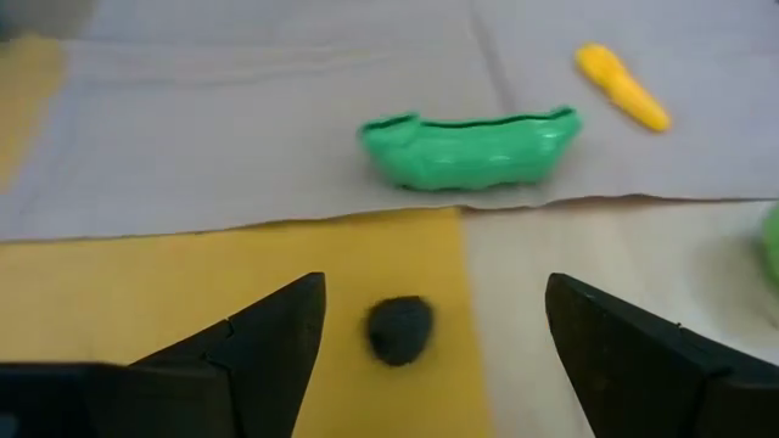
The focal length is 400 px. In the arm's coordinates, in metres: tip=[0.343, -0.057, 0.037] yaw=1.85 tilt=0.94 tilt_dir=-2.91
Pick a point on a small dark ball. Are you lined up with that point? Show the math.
Small dark ball: at (399, 329)
Spot straight below the gripper: (418, 327)
Error right in the picture ≈ -0.007 m
Error up in the picture ≈ -0.001 m
Picture right, in the arm's axes = (cos(yaw), sin(yaw)) = (cos(1.85), sin(1.85)) = (-0.276, 0.961)
Picture up, in the arm's axes = (-sin(yaw), cos(yaw)) = (-0.961, -0.276)
Move = error right × picture right + error up × picture up = -0.007 × (-0.276, 0.961) + (-0.001) × (-0.961, -0.276) = (0.003, -0.006) m
Goal = tip + move = (0.343, -0.057) + (0.003, -0.006) = (0.346, -0.063) m
Length of the move = √(0.003² + (-0.006)²) = 0.007 m
Lined up (within 0.02 m)? 0.007 < 0.02, so yes
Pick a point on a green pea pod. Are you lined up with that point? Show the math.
Green pea pod: at (469, 149)
Spot straight below the gripper: (418, 327)
Error right in the picture ≈ 0.021 m
Error up in the picture ≈ 0.070 m
Picture right, in the arm's axes = (cos(yaw), sin(yaw)) = (cos(1.85), sin(1.85)) = (-0.276, 0.961)
Picture up, in the arm's axes = (-sin(yaw), cos(yaw)) = (-0.961, -0.276)
Move = error right × picture right + error up × picture up = 0.021 × (-0.276, 0.961) + 0.070 × (-0.961, -0.276) = (-0.073, 0.001) m
Goal = tip + move = (0.343, -0.057) + (-0.073, 0.001) = (0.270, -0.056) m
Length of the move = √((-0.073)² + 0.001²) = 0.073 m
Lined up (within 0.02 m)? 0.073 ≥ 0.02, so no
